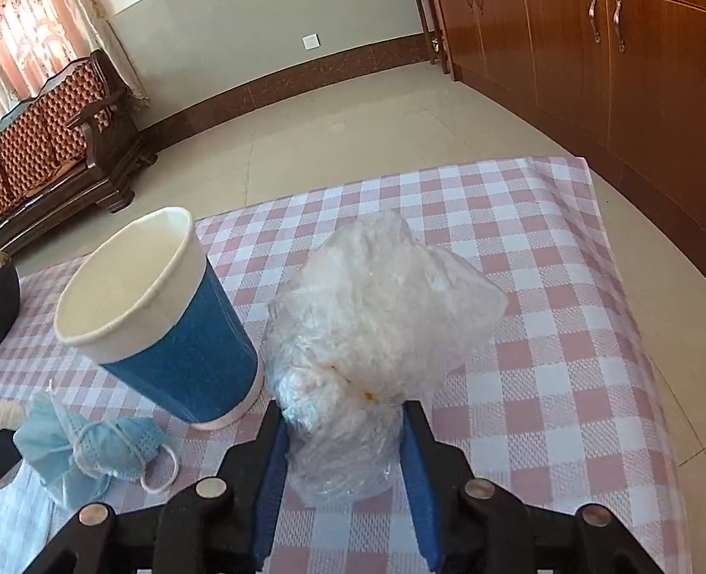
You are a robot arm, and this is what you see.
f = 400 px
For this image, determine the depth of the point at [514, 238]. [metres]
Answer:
0.209 metres from the camera.
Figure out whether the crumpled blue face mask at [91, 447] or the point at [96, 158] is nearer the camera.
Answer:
the crumpled blue face mask at [91, 447]
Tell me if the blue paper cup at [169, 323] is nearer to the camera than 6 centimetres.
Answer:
No
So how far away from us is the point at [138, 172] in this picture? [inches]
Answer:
It's roughly 84.8 inches from the lens.
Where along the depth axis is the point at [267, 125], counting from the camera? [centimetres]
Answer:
Somewhere near 198.2 centimetres.
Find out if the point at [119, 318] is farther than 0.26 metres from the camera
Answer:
No
